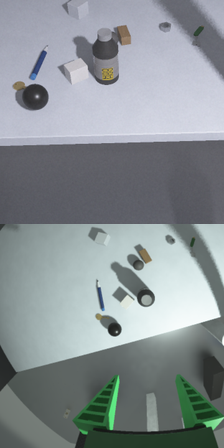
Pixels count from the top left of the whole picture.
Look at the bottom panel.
How far away from the viewer does the ball at column 114, row 329 sit (centimetres)? Format: JSON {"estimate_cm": 49.0}
Depth check: which is nearer the camera, the key at column 100, row 317 or the nut at column 173, row 239? Format: JSON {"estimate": "nut"}
Compare the block at column 127, row 301 with the point at column 191, row 351: which one is closer to the camera? Format: JSON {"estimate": "block at column 127, row 301"}
I need the actual distance from the nut at column 173, row 239 to the block at column 127, row 301, not the on-screen one. I need it in centimetres. Format: JSON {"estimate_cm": 29.5}
Which has more distance from the camera: the bottle at column 145, row 297 or the marker at column 101, row 297? Format: JSON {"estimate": "marker"}
distance camera the point at column 20, row 340
I need it in centimetres. Format: JSON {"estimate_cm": 71.1}
Is the point at column 42, row 246 farther from the camera than the point at column 55, row 382, or is it the other way around? Format: JSON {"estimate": "point at column 55, row 382"}
